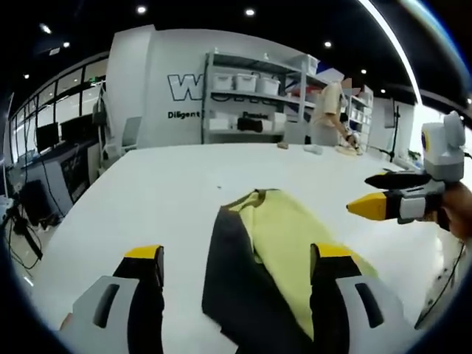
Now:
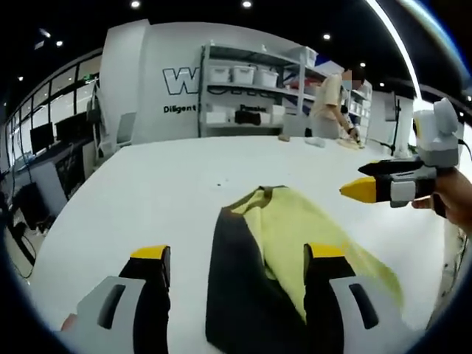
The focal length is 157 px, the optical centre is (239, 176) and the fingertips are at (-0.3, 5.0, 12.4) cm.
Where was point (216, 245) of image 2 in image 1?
[215, 238]
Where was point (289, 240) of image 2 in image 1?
[280, 237]
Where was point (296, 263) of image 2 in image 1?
[286, 259]
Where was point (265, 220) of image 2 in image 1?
[257, 218]
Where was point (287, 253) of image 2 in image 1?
[278, 249]
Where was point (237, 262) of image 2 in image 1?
[232, 257]
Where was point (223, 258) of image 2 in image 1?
[219, 253]
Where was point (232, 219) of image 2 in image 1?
[229, 217]
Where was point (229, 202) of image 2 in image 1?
[228, 202]
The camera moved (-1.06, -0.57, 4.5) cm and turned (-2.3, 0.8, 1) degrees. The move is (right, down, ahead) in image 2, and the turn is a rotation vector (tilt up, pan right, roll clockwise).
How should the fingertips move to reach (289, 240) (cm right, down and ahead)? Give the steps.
Match in image 1: (280, 237)
Lens distortion: too large to triangulate
Depth ≈ 21.1 cm
Right of the camera ≈ 7.5 cm
Down from the camera ≈ 9.5 cm
From the fingertips = (right, down, depth) - fingertips = (7.5, 9.5, 21.1) - (-0.3, 5.0, 12.4) = (7.8, 4.5, 8.7) cm
Between the fingers? no
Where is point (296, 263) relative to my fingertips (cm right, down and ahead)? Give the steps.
Match in image 1: (286, 259)
Lens distortion: too large to triangulate
Depth ≈ 16.9 cm
Right of the camera ≈ 7.3 cm
Down from the camera ≈ 11.1 cm
From the fingertips = (right, down, depth) - fingertips = (7.3, 11.1, 16.9) - (-0.3, 5.0, 12.4) = (7.6, 6.1, 4.5) cm
Between the fingers? no
